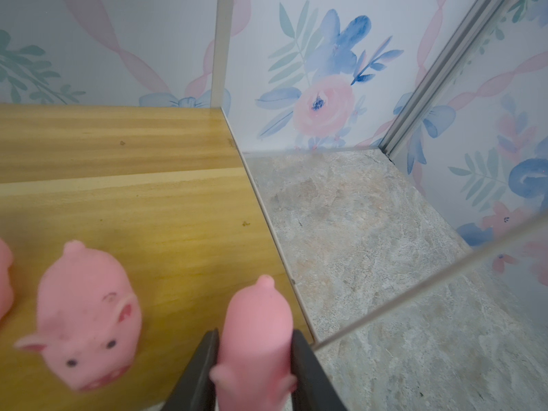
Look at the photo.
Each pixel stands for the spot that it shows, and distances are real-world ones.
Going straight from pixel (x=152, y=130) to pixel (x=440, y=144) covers 24 in.
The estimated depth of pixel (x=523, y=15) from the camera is 17 in.
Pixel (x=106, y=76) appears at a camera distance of 11 in.
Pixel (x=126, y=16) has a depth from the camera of 10 in.
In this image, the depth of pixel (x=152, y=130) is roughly 7 in.
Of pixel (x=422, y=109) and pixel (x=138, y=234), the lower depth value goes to pixel (x=138, y=234).
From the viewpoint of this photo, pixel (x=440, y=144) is 22 in away.
